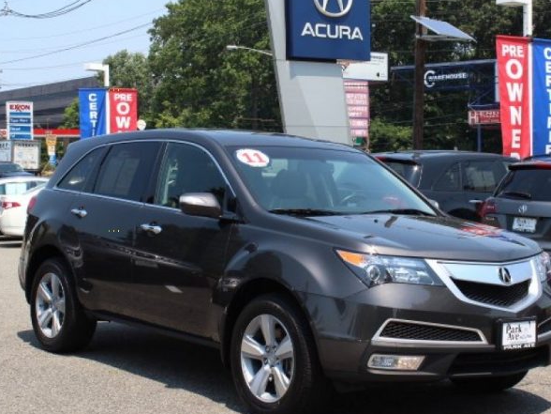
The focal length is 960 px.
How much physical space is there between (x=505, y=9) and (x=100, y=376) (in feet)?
201

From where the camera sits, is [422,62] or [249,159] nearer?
[249,159]

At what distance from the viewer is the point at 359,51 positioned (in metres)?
17.9

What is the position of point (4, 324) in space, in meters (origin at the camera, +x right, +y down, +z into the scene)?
(-2.78, 1.20, 9.95)

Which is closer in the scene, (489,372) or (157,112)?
(489,372)

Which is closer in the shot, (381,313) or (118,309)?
(381,313)

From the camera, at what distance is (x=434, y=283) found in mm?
5611

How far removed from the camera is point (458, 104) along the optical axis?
225 feet

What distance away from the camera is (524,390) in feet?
22.9

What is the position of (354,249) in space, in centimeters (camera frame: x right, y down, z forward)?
(47, 25, 569)

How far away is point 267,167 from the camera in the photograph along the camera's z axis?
685 centimetres

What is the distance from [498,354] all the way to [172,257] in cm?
240

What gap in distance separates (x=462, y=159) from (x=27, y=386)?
8.31 meters

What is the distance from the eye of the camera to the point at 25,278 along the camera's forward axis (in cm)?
873

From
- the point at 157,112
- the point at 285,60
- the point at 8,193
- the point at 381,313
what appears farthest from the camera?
the point at 157,112

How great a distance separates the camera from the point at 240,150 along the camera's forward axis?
693 cm

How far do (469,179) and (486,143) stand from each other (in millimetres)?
54961

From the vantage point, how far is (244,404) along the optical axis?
6.18 meters

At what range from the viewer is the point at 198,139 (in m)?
7.18

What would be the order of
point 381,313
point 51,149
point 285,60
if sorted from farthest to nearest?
point 51,149 → point 285,60 → point 381,313

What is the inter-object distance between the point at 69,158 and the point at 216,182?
2.39m

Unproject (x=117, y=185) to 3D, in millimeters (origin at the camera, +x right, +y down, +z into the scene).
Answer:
(-1278, -175, 7820)

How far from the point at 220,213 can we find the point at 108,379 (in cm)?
171
